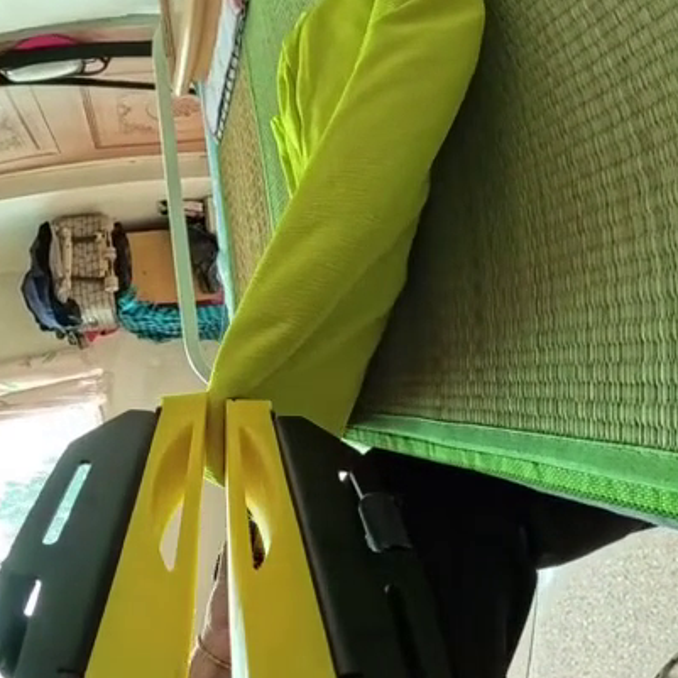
Is the point at (x=48, y=80) located more distant from the camera compared to the point at (x=76, y=347)?
=> no
Tell me the distance from the viewpoint to the point at (x=497, y=273). Measure in metres. Leave out the unit.
=> 0.249
Which is nearer in depth, the point at (x=120, y=242) or the point at (x=46, y=137)?
=> point at (x=46, y=137)
How far does the point at (x=428, y=342) lie from the point of view of this shot? Measure in metres. Leave out the unit.
=> 0.309
I need the actual distance from the point at (x=497, y=273) to the point at (x=76, y=347), not the on-screen one. Measure in metres. Leave out the unit.
=> 2.840
What is the true 3D distance from the point at (x=120, y=242) to the point at (x=46, y=137)? Measure in metres. Leave out the unit.
=> 0.737
Need depth of the point at (x=550, y=344) from the camera. Measure in metres. Leave out the unit.
=> 0.218
distance from the point at (x=550, y=344) to the point at (x=48, y=80)? Measure in metres. Leave out the unit.
=> 1.400
